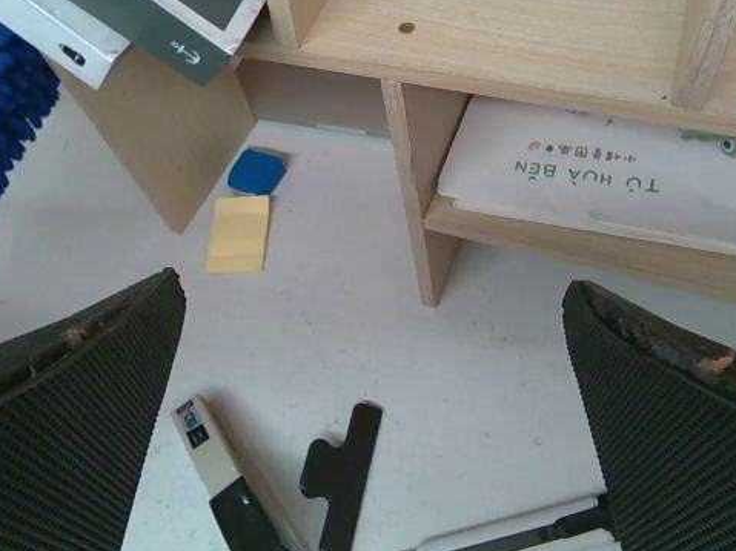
(1) Please report the distance between the fingertips and the blue block. Measure in inches.
Solution: 17.6in
(2) what sideways move puts the gripper in line with the bookshelf located at column 721, row 20? Measure in inches.
Solution: right by 4.7in
(3) 3in forward along the gripper axis — would that still leave it short of the bookshelf located at column 721, row 20?
Solution: yes
